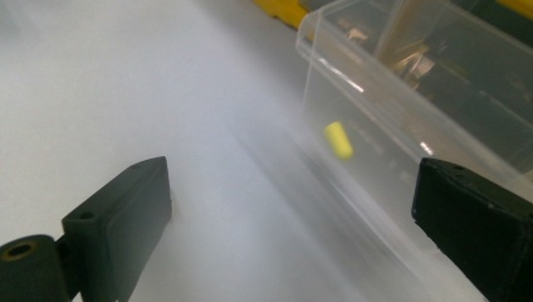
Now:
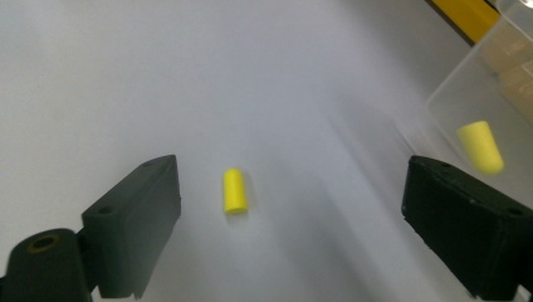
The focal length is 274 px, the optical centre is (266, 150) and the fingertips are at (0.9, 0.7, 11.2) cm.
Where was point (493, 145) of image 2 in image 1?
[345, 138]
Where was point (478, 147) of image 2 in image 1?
[334, 140]
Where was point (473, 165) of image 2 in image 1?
[336, 155]
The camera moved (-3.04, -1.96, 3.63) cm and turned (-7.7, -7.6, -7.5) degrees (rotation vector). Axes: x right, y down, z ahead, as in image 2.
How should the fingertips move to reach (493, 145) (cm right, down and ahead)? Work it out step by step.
Match in image 1: (345, 138)
Lens distortion: small
Without the rotation = (345, 138) rotated by (7.7, 7.6, 7.5) degrees = (391, 113)
Shift in x = 391 - 493 = -102 px
Pixels from centre = 391 - 266 = 125 px
Depth = (focal length × move right - pixels from centre × move ahead) / shift = (274 × (-3.04) - 125 × 3.63) / (-102) = (-832.96 - 453.75) / (-102) = -1286.71 / (-102) = 12.6 cm
Right of the camera ≈ 10.6 cm
Down from the camera ≈ -0.2 cm
From the fingertips = (right, down, depth) - fingertips = (10.6, -0.2, 12.6) - (0.9, 0.7, 11.2) = (9.7, -0.9, 1.4) cm
Would closing now pinch that exact spot? no
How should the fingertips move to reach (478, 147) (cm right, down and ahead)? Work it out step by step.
Match in image 1: (334, 140)
Lens distortion: small
Without the rotation = (334, 140) rotated by (7.7, 7.6, 7.5) degrees = (378, 114)
Shift in x = 378 - 478 = -100 px
Pixels from centre = 378 - 266 = 112 px
Depth = (focal length × move right - pixels from centre × move ahead) / shift = (274 × (-3.04) - 112 × 3.63) / (-100) = (-832.96 - 406.56) / (-100) = -1239.52 / (-100) = 12.4 cm
Right of the camera = (x - centre x) × depth / focal length = (478 - 266) × 12.4 / 274 = 9.6 cm
Down from the camera = (y - centre y) × depth / focal length = (147 - 150) × 12.4 / 274 = -0.1 cm
From the fingertips = (right, down, depth) - fingertips = (9.6, -0.1, 12.4) - (0.9, 0.7, 11.2) = (8.7, -0.8, 1.2) cm
Would closing now pinch that exact spot? no
